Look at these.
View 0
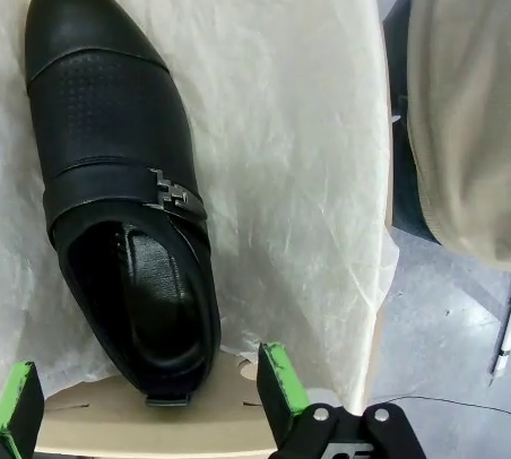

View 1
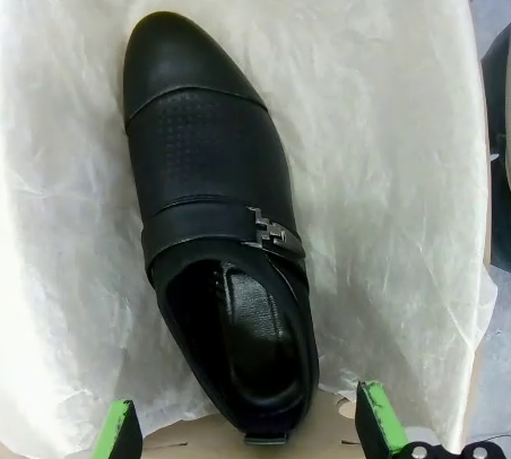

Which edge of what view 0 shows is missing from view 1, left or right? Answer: right
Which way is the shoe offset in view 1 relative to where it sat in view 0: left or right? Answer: right
